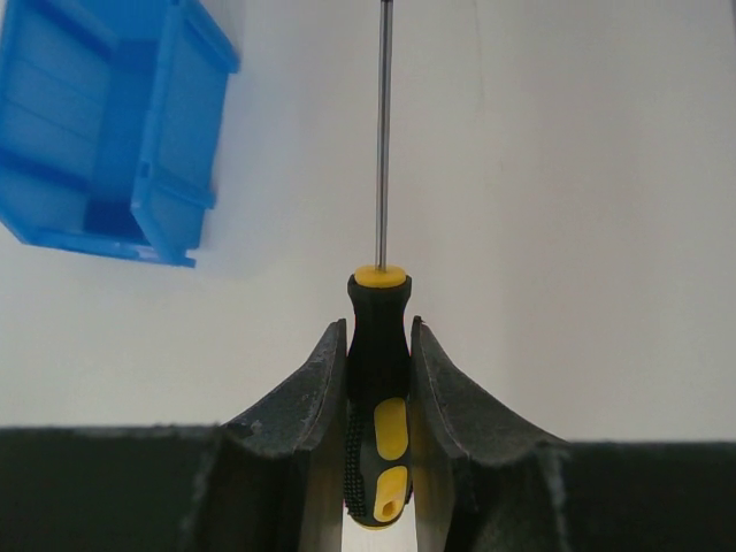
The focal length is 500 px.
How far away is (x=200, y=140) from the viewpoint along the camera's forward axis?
17.73 inches

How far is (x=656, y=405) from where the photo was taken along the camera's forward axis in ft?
1.320

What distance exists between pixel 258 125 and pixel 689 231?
1.310 ft

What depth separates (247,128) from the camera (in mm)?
481

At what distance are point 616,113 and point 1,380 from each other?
641 millimetres

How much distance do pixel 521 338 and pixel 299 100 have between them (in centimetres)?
30.1

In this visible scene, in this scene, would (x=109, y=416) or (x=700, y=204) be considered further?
(x=109, y=416)

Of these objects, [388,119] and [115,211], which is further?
[115,211]

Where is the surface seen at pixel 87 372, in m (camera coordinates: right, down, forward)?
(-0.273, 0.094, 0.490)

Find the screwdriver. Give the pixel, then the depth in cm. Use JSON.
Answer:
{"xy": [378, 301], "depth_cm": 12.7}

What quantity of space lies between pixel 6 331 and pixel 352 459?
52.3 centimetres

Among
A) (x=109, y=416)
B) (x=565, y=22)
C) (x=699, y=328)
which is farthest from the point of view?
(x=109, y=416)

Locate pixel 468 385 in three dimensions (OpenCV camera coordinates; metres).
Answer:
(0.019, 0.021, 0.094)

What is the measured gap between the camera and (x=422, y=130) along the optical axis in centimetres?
45.2

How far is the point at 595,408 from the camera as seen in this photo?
1.343 ft

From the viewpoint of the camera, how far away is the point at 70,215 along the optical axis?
485 mm

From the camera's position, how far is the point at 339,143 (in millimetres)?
465

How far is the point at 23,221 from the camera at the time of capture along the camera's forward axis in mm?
436
